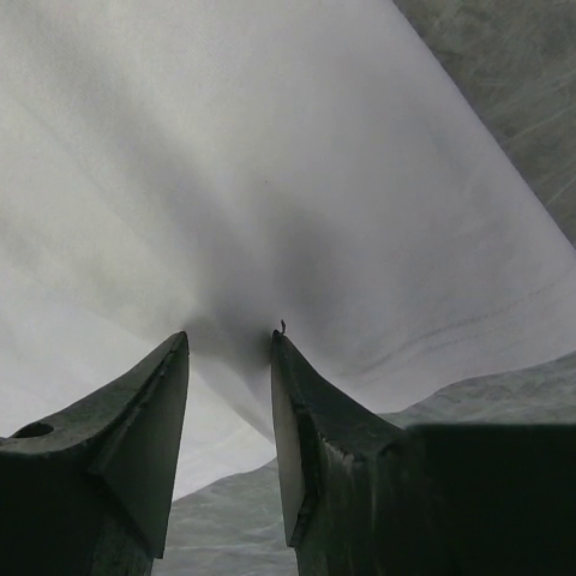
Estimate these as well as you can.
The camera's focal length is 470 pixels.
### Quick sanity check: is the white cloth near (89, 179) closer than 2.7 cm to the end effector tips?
no

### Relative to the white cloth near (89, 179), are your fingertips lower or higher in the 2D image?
lower

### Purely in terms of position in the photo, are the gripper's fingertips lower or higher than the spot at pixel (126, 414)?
higher

